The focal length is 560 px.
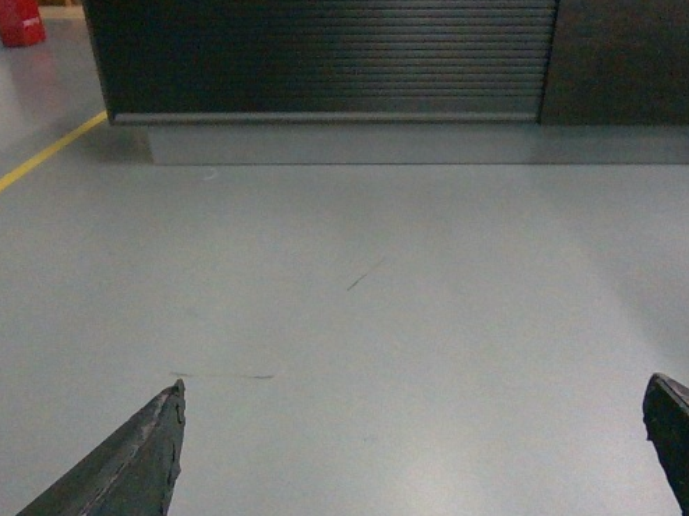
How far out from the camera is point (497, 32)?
5.260ft

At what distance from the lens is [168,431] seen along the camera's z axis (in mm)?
91

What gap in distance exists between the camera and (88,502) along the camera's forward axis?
71 mm

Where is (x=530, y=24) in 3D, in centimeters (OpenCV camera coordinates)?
(52.7, -66.1, 158.6)

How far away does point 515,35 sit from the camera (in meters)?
1.602

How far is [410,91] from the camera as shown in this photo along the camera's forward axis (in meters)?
1.698

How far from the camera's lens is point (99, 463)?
0.260 feet

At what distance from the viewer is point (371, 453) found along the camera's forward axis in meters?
0.841

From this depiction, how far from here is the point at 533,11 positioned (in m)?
1.569

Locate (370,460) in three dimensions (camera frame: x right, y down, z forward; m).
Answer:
(0.039, 0.305, 0.830)

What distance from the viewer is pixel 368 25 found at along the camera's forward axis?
1.617 metres

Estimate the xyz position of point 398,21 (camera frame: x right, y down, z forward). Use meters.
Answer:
(0.154, -0.673, 1.606)
